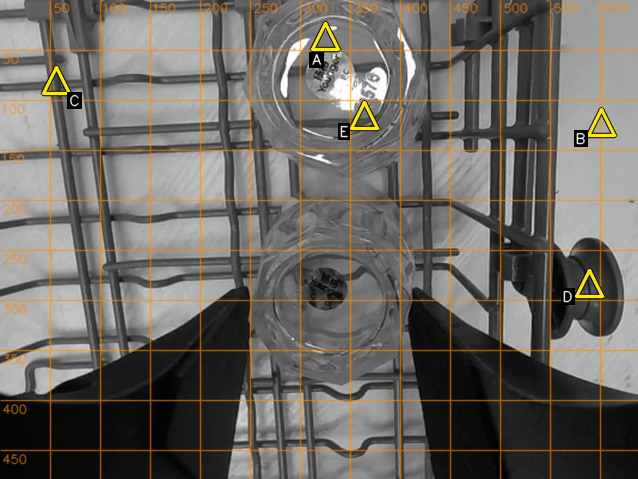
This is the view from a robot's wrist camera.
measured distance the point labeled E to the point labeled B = 5.3 inches
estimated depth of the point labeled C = 7.8 inches
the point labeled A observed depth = 4.8 inches
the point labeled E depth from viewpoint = 5.0 inches
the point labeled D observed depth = 5.1 inches
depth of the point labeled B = 7.9 inches
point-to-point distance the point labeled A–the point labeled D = 3.9 inches
